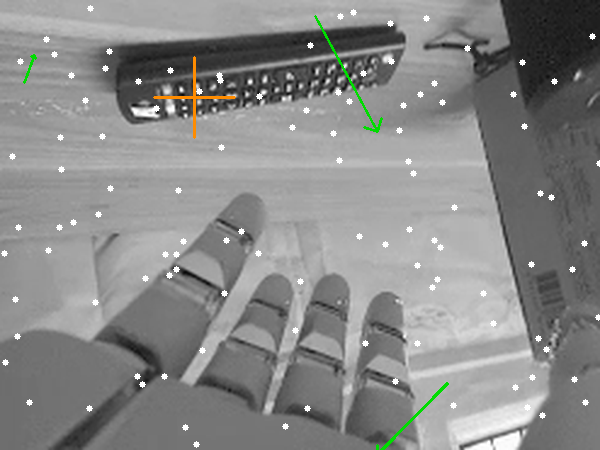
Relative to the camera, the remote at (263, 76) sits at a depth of 32.3 centimeters.
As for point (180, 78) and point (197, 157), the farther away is point (197, 157).
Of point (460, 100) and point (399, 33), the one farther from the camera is point (460, 100).
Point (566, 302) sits 35.4 centimeters from the camera.
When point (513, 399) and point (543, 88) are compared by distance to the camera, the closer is point (543, 88).
